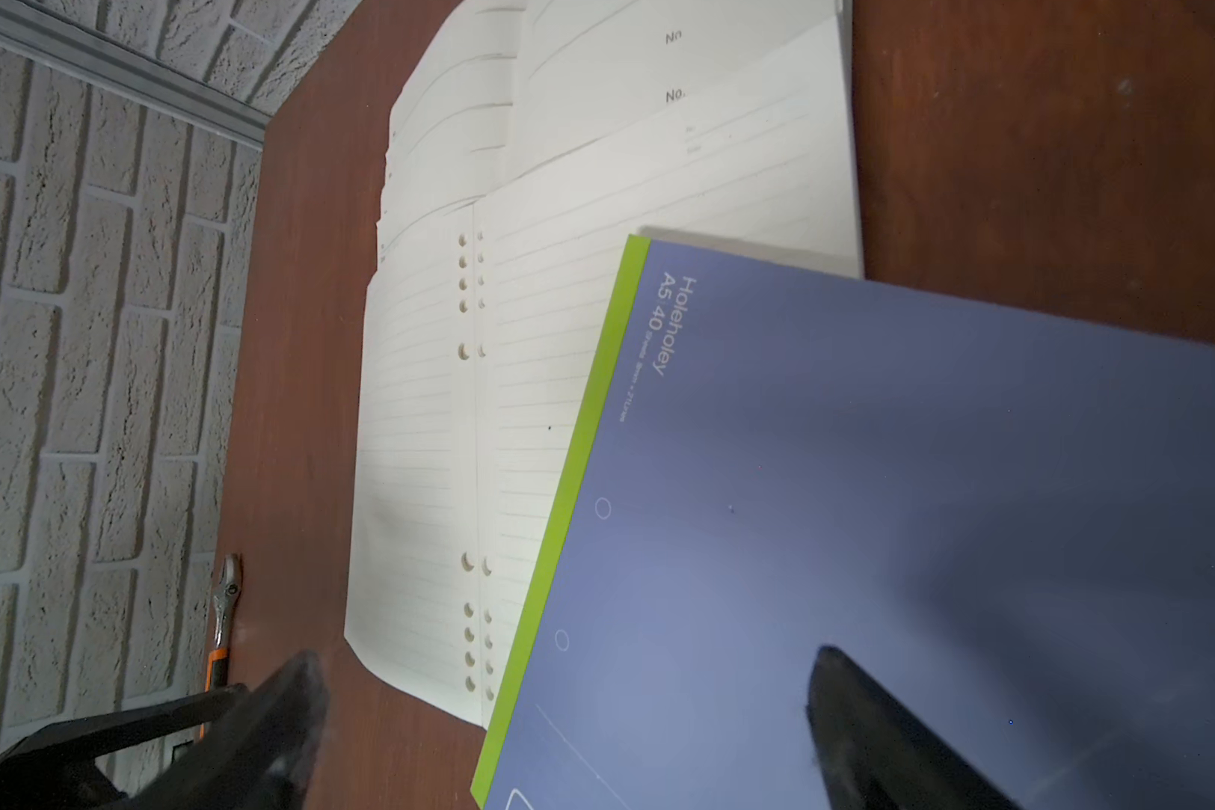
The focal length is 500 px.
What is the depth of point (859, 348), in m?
0.122
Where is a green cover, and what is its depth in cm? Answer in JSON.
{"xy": [636, 250], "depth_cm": 17.0}
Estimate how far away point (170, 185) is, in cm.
59.6
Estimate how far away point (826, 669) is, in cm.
9.1
